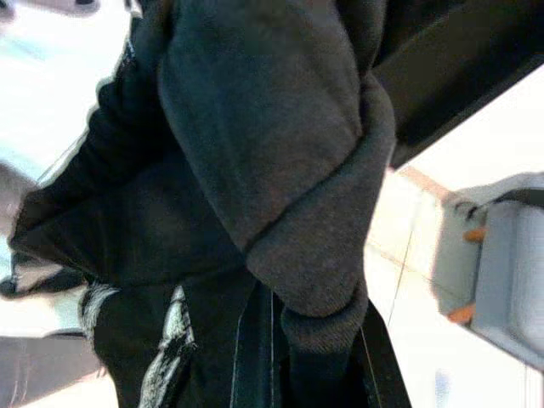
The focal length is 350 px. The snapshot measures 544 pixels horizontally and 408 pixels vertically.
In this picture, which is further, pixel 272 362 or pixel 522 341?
pixel 522 341

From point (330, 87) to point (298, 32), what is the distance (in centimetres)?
1.1

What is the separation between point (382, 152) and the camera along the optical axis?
2.55 inches

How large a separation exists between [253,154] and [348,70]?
0.94 inches

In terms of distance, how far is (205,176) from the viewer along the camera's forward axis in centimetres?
7.1

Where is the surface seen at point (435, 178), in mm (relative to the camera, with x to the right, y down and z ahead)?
(580, -74, 1222)

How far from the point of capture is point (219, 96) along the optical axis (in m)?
0.066

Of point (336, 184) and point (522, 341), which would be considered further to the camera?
point (522, 341)

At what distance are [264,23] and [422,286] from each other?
3.848 feet

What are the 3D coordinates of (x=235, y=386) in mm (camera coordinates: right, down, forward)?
(-7, 35, 65)

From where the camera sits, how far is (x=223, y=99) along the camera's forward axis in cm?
6.6

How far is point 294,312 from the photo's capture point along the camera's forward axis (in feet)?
0.210

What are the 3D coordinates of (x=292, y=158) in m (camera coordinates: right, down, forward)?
(0.004, -0.007, 0.060)

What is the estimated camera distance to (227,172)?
0.218ft

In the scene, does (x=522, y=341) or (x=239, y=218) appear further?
(x=522, y=341)

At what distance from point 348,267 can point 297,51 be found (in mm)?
40

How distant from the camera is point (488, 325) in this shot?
1067 mm

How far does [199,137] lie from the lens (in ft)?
0.234

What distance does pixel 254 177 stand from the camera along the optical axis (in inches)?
2.46
